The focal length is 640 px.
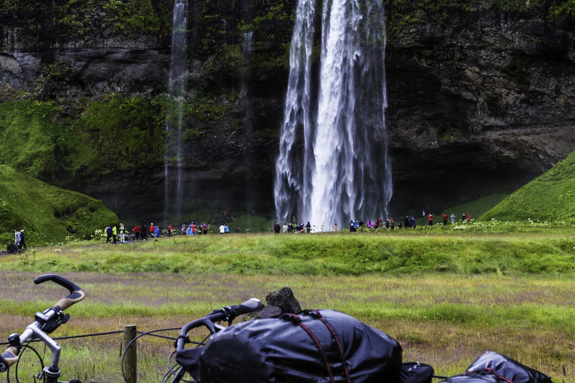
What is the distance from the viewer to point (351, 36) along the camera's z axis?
197 feet

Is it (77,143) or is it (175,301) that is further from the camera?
(77,143)

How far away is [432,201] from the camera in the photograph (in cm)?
7139

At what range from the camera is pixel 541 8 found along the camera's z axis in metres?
59.6

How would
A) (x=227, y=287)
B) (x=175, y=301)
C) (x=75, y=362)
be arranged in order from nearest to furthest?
(x=75, y=362) → (x=175, y=301) → (x=227, y=287)

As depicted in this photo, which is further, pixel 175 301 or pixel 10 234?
pixel 10 234

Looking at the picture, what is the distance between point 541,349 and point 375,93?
52.8 metres

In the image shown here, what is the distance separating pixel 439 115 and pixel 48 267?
4566cm

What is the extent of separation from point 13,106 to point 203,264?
177ft

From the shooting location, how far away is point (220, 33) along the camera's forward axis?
66.4m

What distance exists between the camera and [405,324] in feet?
45.2

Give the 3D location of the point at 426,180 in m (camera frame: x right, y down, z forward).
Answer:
(15.45, -1.25, 70.80)

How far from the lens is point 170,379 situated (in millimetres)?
3363

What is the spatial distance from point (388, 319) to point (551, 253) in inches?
731

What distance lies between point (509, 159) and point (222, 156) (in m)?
30.2

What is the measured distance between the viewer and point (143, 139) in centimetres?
6966

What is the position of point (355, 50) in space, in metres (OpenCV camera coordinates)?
(6.37, -13.06, 60.18)

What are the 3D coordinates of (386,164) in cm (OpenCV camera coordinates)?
(1032, -273, 6650)

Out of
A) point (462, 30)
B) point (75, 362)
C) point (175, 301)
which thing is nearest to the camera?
point (75, 362)

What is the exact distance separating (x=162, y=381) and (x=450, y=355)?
783 centimetres

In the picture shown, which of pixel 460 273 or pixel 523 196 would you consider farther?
pixel 523 196

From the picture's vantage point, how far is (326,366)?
254 centimetres

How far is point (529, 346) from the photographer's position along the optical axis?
1143 cm
